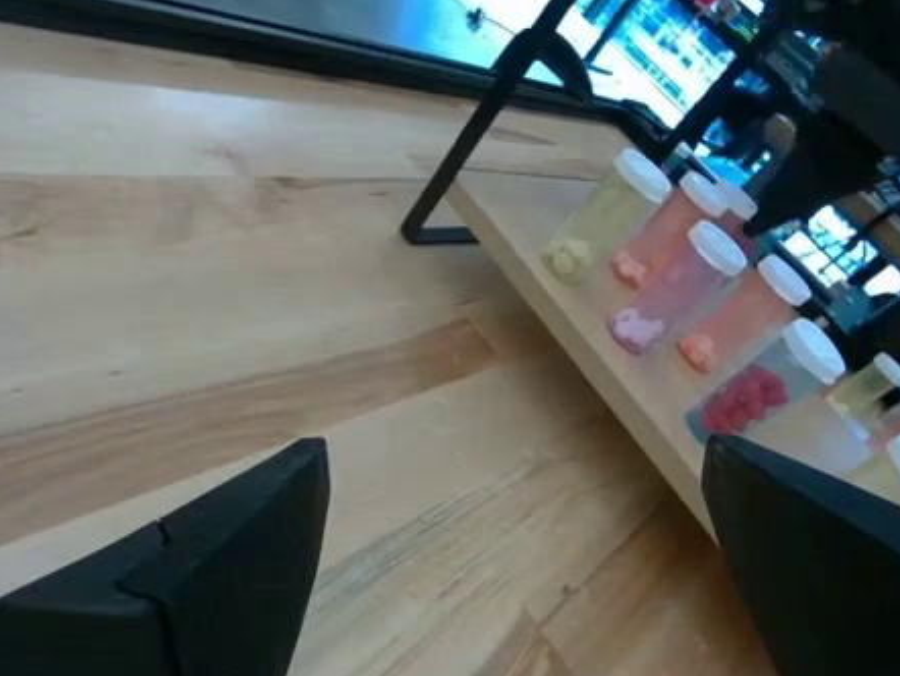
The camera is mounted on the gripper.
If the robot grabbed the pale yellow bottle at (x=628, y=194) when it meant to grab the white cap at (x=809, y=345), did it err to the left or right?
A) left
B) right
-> A
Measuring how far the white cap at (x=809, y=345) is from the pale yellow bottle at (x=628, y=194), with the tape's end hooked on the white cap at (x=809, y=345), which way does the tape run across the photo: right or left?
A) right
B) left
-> B
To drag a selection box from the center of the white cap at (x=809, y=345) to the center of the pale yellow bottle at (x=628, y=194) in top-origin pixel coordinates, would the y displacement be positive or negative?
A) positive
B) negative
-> B
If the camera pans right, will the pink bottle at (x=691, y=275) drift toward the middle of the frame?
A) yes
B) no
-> A
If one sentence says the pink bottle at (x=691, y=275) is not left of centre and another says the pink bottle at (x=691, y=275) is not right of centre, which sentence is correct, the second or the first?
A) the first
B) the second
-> A
